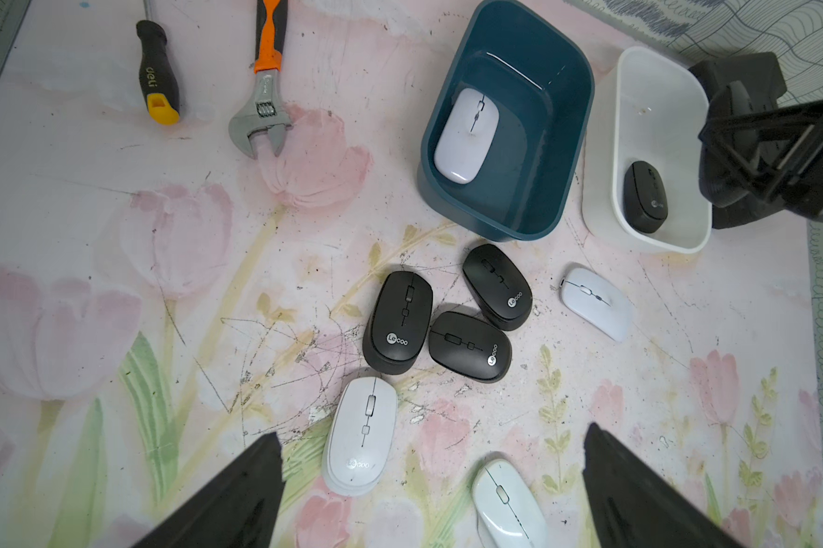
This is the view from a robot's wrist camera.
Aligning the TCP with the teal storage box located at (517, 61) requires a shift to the right.
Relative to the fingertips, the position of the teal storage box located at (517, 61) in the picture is higher.
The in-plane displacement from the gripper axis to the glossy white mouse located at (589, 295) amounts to 7.5 inches to the right and 4.3 inches down.
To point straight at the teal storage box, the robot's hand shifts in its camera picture up.
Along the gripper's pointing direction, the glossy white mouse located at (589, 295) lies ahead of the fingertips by 10.7 inches.
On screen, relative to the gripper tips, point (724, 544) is lower.
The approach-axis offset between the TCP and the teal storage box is 16.3 inches.
